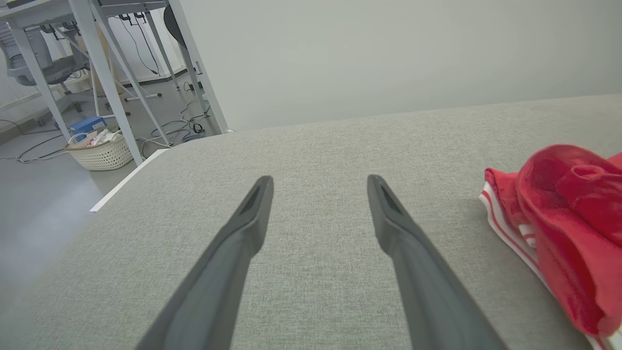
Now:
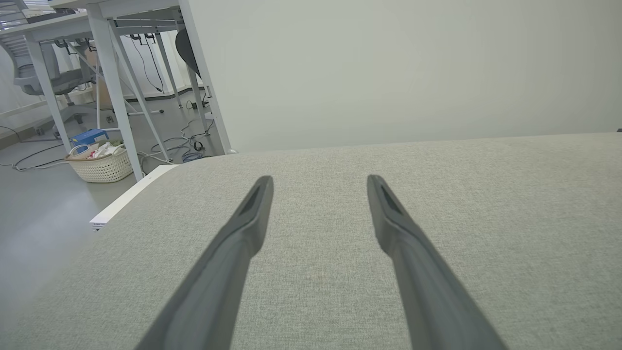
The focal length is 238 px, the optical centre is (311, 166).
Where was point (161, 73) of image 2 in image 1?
[155, 55]
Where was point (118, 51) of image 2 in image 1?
[106, 34]
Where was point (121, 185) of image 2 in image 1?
[122, 172]
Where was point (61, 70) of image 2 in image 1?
[53, 58]
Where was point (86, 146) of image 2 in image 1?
[85, 134]
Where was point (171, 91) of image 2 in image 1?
[167, 74]
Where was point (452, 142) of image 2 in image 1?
[466, 108]
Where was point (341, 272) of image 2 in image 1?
[343, 262]
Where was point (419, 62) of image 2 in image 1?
[427, 21]
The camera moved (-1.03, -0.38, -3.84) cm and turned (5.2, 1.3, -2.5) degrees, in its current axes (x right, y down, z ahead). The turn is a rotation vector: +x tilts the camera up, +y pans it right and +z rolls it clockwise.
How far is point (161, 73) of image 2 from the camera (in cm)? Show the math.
Same point in image 1: (155, 55)
Lens distortion: small
Corrected for the turn = (155, 55) rotated by (-5.2, -1.3, 2.5) degrees = (158, 72)
Disparity in x = 158 − 161 = -3 px, too small to triangulate
Depth ≈ 255.9 cm
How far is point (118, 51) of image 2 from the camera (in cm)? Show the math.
Same point in image 1: (106, 34)
Lens distortion: too large to triangulate
Depth ≈ 114.3 cm
